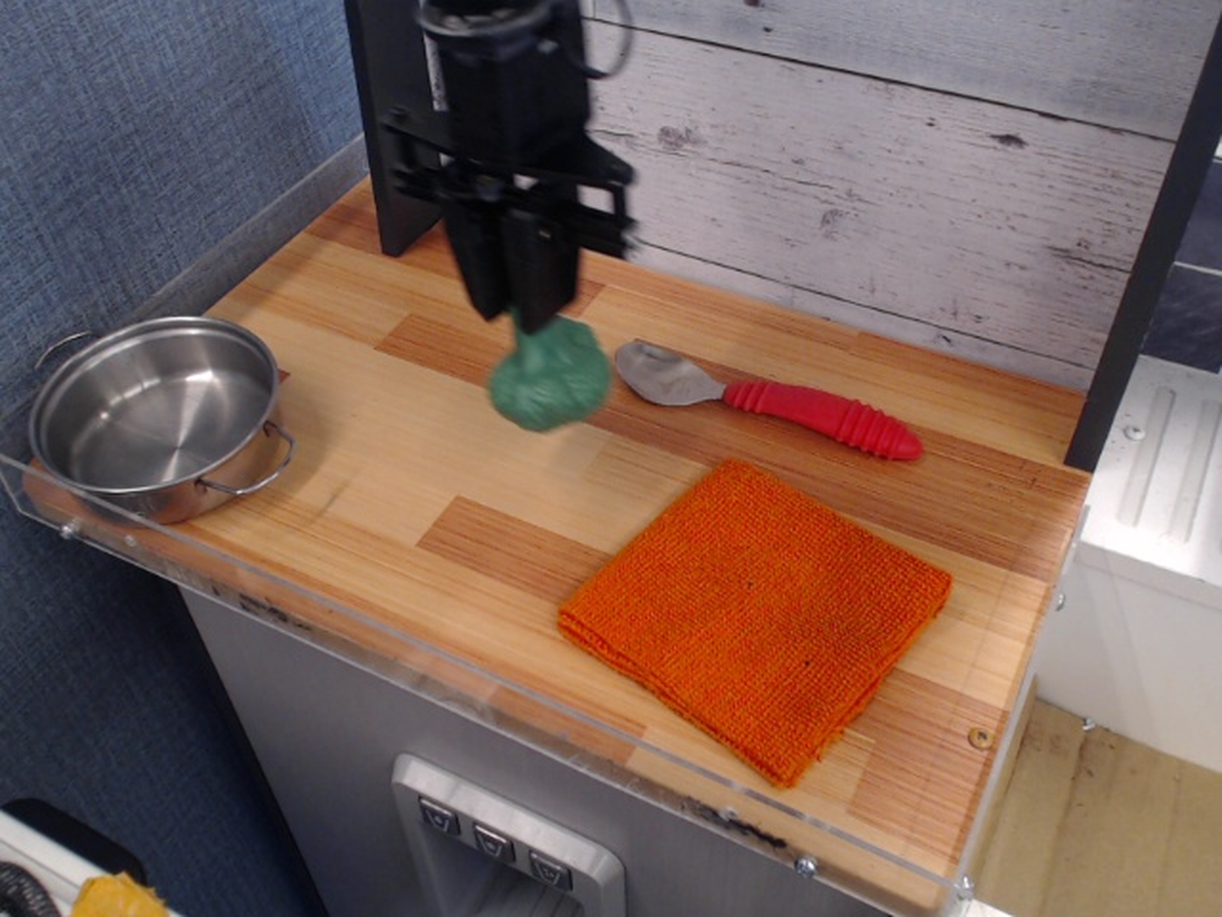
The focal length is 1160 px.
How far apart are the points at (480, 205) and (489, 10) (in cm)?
7.4
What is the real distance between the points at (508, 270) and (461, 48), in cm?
9.9
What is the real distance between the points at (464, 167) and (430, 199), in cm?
2.4
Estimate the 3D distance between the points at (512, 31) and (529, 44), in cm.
1.6
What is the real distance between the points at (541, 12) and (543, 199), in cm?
6.0
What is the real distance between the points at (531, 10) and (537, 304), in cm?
9.9
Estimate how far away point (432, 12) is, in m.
0.355
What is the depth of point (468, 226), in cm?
40.5
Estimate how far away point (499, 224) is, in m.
0.420
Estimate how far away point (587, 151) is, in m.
0.382
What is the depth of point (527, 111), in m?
0.375
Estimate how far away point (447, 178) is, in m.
0.405
